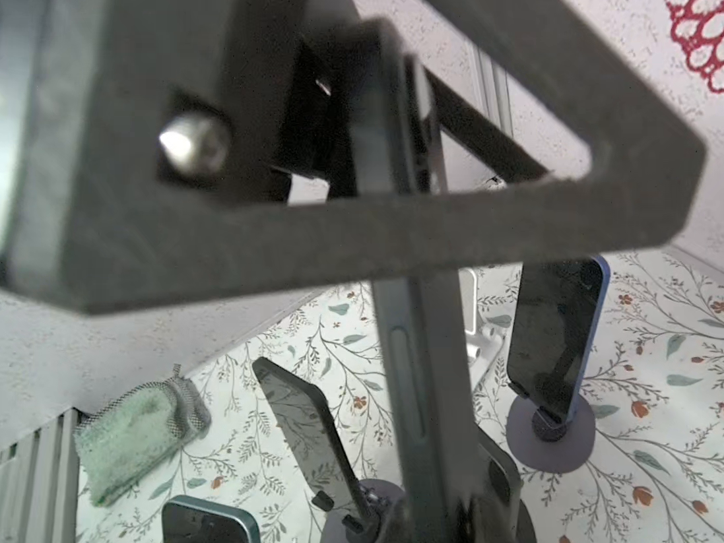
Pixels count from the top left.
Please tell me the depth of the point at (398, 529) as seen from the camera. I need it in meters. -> Looks like 0.081 meters.
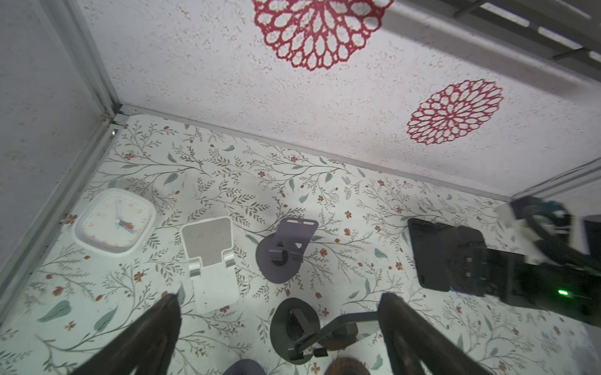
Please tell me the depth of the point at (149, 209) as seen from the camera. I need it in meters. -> Looks like 0.334 meters.
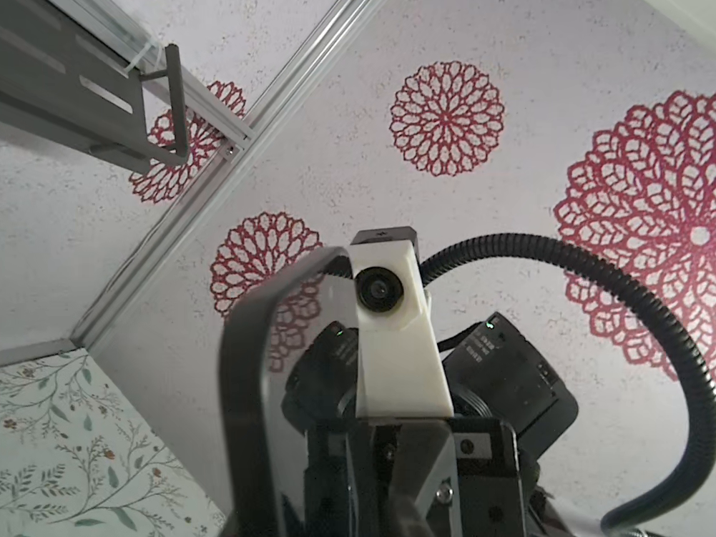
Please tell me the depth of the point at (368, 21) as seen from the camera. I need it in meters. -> Looks like 0.709 meters.
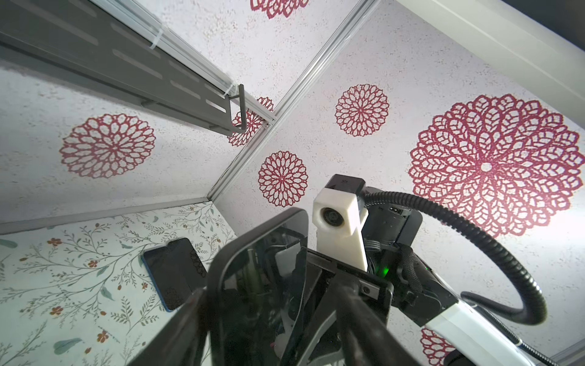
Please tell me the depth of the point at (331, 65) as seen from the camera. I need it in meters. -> Looks like 0.707 meters.
